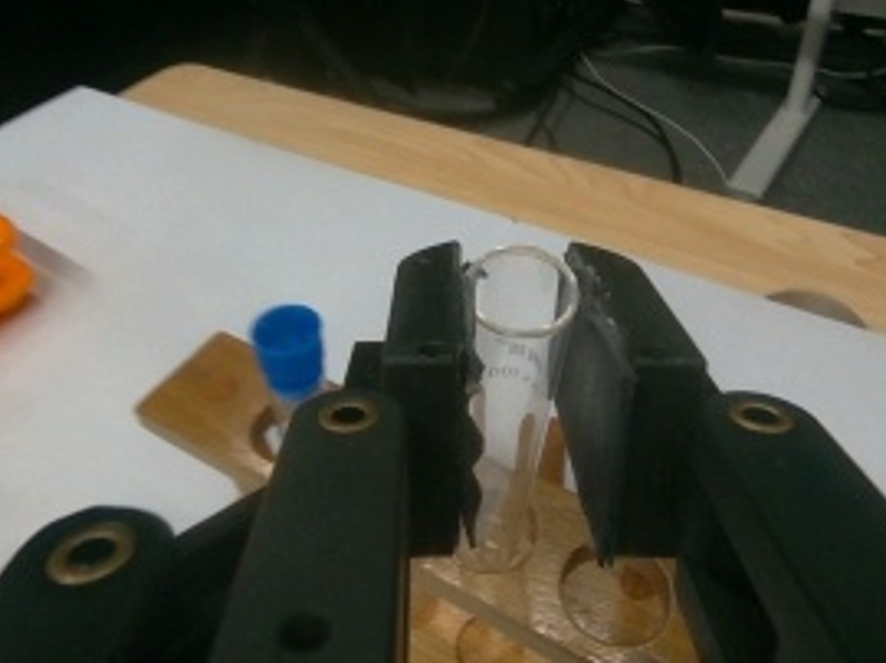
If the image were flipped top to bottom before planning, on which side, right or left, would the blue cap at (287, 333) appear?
left
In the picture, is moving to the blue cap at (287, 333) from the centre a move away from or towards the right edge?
away from
